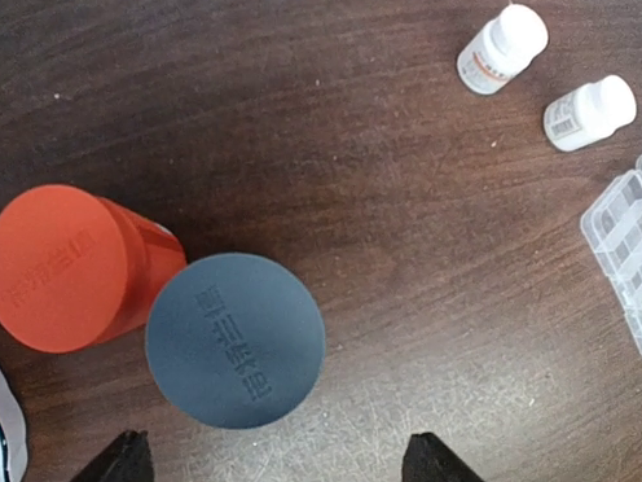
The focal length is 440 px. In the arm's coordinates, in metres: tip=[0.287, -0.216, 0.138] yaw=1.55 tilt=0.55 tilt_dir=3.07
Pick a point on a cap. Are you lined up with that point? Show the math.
Cap: at (234, 342)
Spot straight below the gripper: (276, 427)
Gap right in the picture ≈ -0.012 m
Gap up in the picture ≈ 0.026 m
Picture right, in the arm's axes = (cos(yaw), sin(yaw)) = (cos(1.55), sin(1.55)) = (0.021, 1.000)
Picture up, in the arm's axes = (-sin(yaw), cos(yaw)) = (-1.000, 0.021)
Move = gap right × picture right + gap up × picture up = -0.012 × (0.021, 1.000) + 0.026 × (-1.000, 0.021) = (-0.026, -0.011) m
Target = tip + move = (0.287, -0.216) + (-0.026, -0.011) = (0.261, -0.227) m
Distance to move = √((-0.026)² + (-0.011)²) = 0.028 m
Lined up (within 0.02 m)? 0.028 ≥ 0.02, so no
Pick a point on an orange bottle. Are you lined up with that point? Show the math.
Orange bottle: at (77, 267)
Spot straight below the gripper: (276, 427)
Gap right in the picture ≈ -0.059 m
Gap up in the picture ≈ 0.046 m
Picture right, in the arm's axes = (cos(yaw), sin(yaw)) = (cos(1.55), sin(1.55)) = (0.021, 1.000)
Picture up, in the arm's axes = (-sin(yaw), cos(yaw)) = (-1.000, 0.021)
Move = gap right × picture right + gap up × picture up = -0.059 × (0.021, 1.000) + 0.046 × (-1.000, 0.021) = (-0.047, -0.058) m
Target = tip + move = (0.287, -0.216) + (-0.047, -0.058) = (0.240, -0.274) m
Distance to move = √((-0.047)² + (-0.058)²) = 0.075 m
Lined up (within 0.02 m)? 0.075 ≥ 0.02, so no
